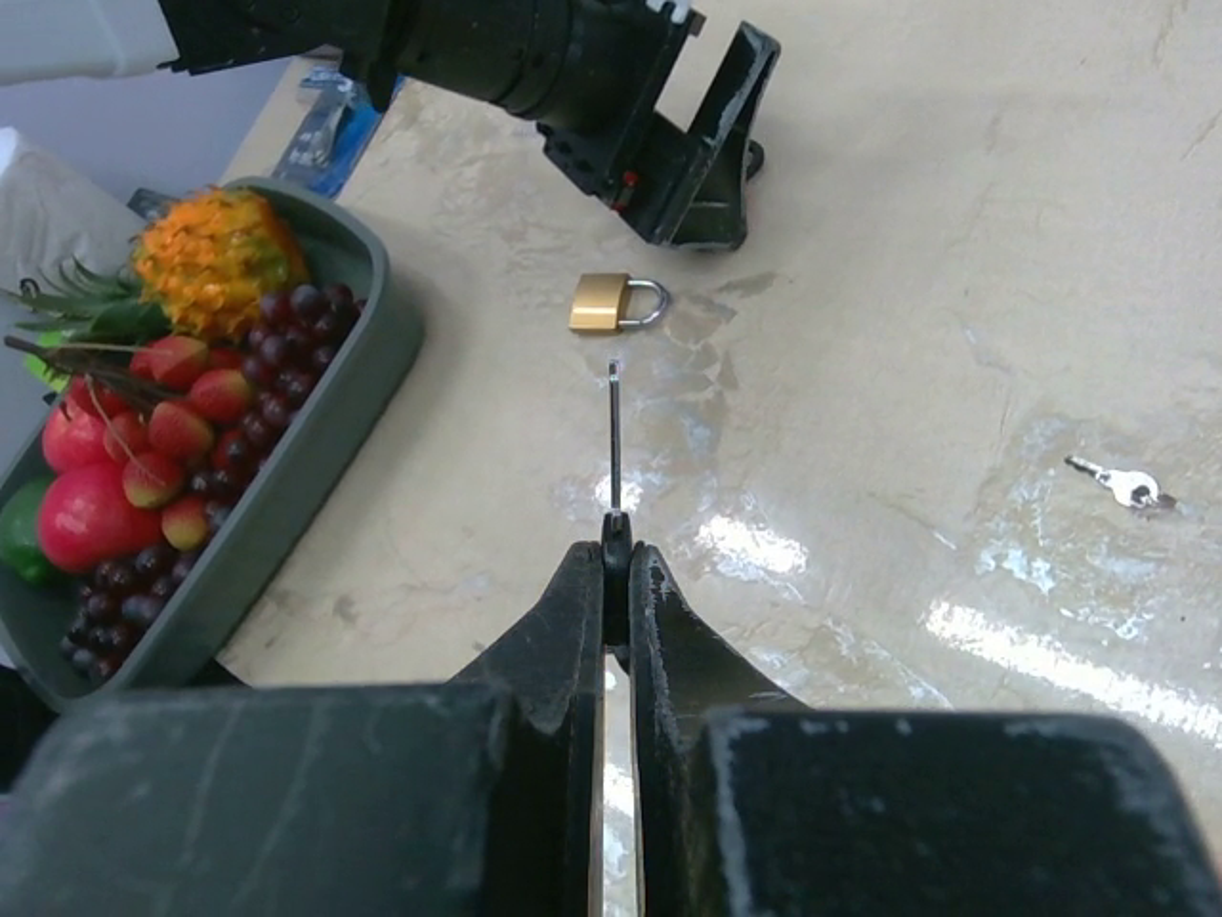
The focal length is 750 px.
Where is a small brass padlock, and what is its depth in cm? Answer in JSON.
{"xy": [604, 295], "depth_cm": 43.4}
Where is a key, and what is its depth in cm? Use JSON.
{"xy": [1135, 488], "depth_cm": 29.9}
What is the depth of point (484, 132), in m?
0.556
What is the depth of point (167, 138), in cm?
67.5
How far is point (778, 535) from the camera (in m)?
0.356
